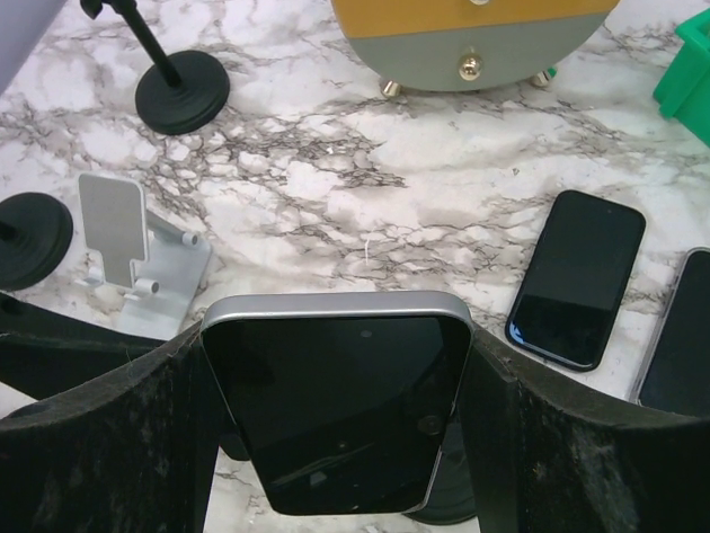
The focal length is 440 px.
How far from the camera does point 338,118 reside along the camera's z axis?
1.551 ft

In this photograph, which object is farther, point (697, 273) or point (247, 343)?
point (697, 273)

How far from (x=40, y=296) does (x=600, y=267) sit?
0.539m

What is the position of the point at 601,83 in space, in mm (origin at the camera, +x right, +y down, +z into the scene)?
(246, -183, 437)

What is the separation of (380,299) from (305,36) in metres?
0.504

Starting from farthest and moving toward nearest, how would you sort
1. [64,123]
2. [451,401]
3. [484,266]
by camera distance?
[64,123], [484,266], [451,401]

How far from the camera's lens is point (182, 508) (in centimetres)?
10.2

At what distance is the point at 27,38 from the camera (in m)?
0.616

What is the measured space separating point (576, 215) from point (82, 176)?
408 millimetres

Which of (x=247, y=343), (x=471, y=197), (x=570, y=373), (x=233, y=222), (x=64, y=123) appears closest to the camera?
(x=247, y=343)

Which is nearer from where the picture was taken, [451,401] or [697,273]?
[451,401]

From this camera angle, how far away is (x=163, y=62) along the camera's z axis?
1.540 feet

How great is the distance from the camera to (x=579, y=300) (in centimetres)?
35.7

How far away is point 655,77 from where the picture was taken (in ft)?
1.410

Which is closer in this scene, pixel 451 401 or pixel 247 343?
pixel 247 343

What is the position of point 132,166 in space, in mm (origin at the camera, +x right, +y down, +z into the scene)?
(-250, -113, 495)

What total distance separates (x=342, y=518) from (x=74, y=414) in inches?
12.61

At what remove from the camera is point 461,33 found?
37.0cm

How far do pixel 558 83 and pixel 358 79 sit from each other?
0.207 m

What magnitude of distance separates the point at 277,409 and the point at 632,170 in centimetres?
40.6

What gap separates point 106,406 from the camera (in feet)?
0.247

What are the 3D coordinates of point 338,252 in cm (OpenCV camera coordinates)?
(-1.5, -1.3, 41.8)

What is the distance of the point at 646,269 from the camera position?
367 mm
